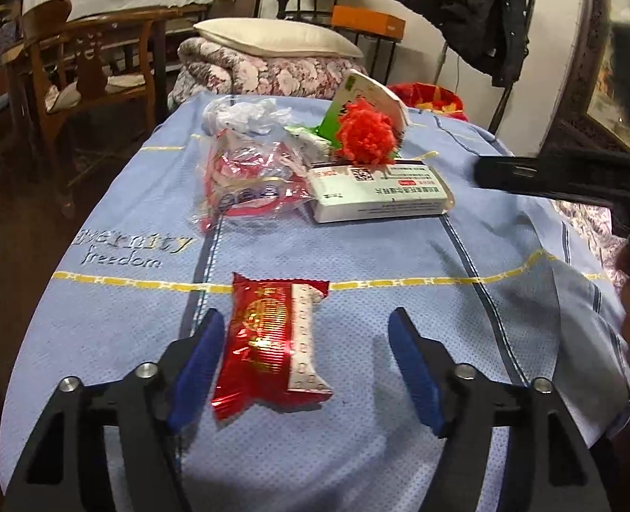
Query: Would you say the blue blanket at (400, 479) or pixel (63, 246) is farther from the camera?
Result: pixel (63, 246)
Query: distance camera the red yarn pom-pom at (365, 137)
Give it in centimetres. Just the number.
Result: 17.9
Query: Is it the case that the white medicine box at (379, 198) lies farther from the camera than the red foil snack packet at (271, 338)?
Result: yep
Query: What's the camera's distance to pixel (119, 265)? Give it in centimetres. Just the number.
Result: 13.5
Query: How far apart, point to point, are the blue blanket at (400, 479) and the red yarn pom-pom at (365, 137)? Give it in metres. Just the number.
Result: 0.191
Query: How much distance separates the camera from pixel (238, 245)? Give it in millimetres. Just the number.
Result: 161
